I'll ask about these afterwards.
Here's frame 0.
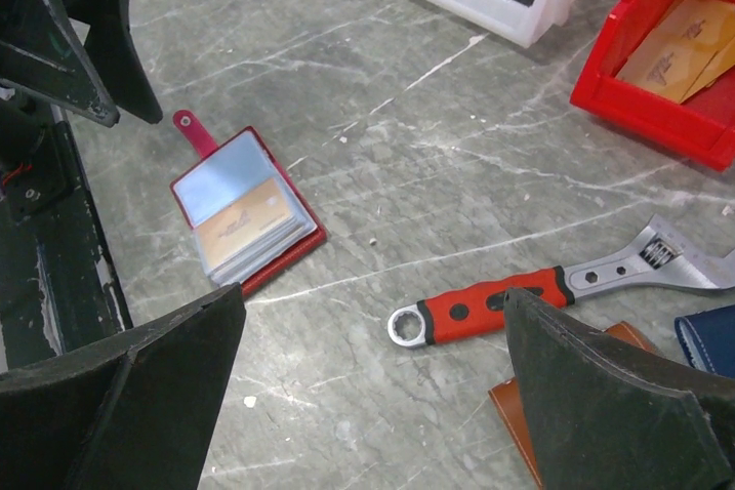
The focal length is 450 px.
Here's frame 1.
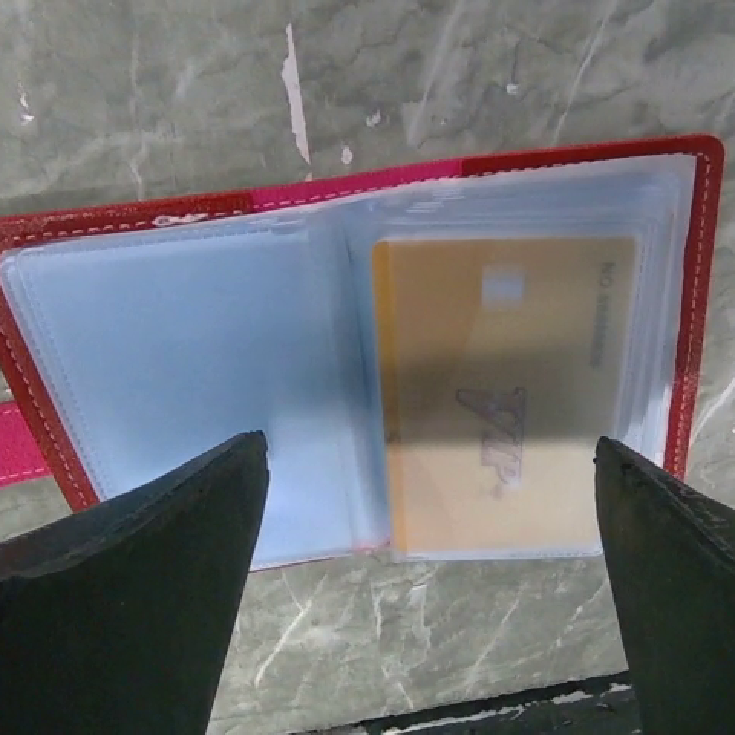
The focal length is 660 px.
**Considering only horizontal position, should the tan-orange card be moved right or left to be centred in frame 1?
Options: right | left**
left

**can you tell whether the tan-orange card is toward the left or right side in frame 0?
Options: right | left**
left

